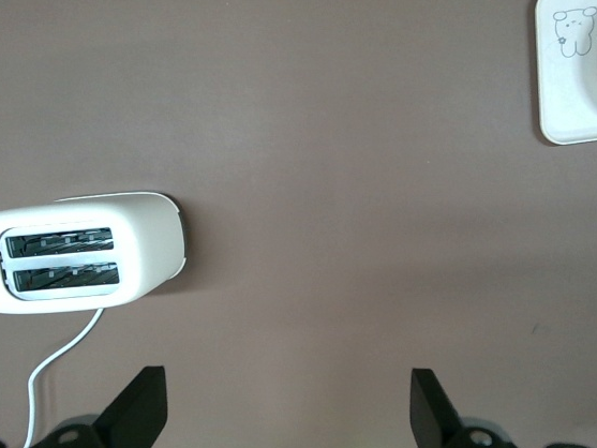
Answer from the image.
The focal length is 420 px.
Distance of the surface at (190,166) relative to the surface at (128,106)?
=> 12.5 cm
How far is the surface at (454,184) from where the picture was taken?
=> 61.2 cm
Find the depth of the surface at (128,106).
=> 62.6 cm
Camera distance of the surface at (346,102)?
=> 60.6 cm
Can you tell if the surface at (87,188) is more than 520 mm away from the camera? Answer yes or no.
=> yes
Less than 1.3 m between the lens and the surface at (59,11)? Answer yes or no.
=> yes
